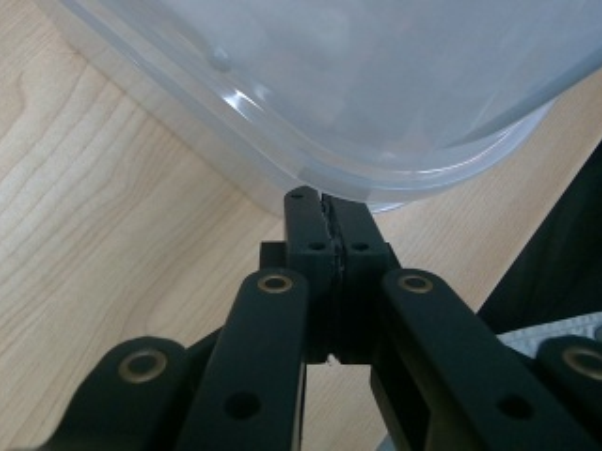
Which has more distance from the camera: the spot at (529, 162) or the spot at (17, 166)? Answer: The spot at (529, 162).
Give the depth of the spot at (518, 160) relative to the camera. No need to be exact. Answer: About 233mm.
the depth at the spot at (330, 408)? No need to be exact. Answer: About 208mm.
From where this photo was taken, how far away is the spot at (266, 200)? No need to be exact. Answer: About 205mm.
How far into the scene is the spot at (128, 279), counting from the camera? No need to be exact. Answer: About 195mm.
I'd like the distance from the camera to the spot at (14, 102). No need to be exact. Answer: About 191mm.
